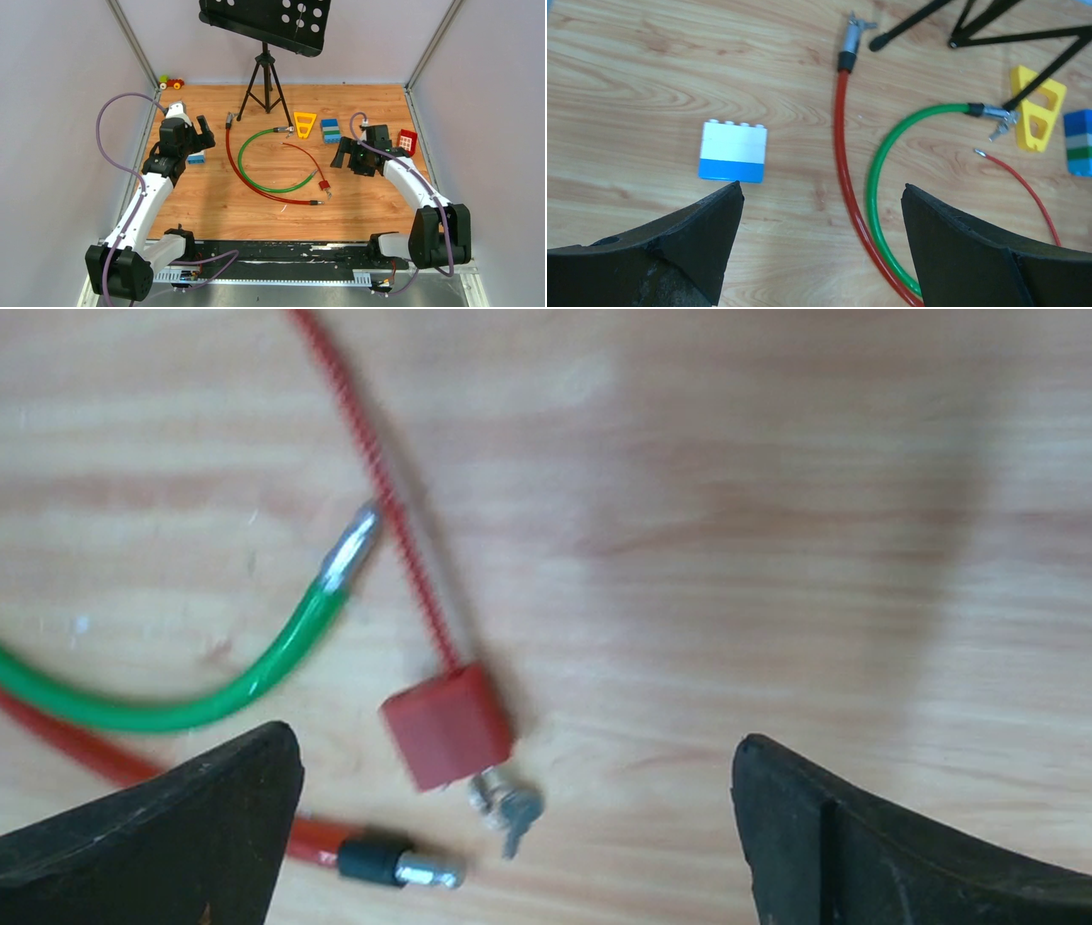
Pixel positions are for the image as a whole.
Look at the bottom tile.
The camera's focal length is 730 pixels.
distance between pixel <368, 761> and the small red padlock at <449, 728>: 60 mm
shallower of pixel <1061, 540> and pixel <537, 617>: pixel <1061, 540>
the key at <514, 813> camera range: 243 mm
